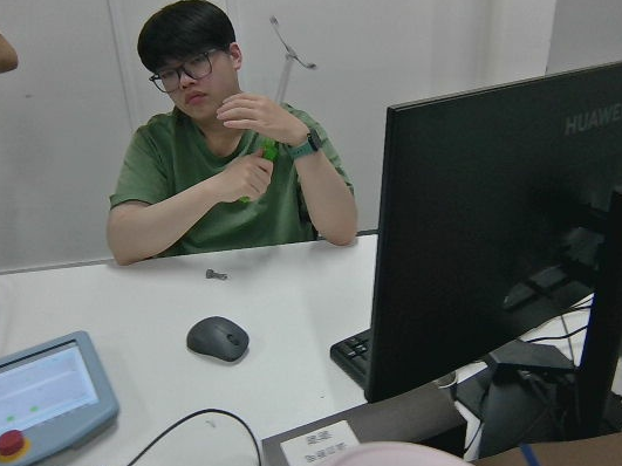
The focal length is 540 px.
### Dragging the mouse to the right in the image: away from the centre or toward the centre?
Toward the centre.

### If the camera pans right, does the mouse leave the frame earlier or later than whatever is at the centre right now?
Earlier.

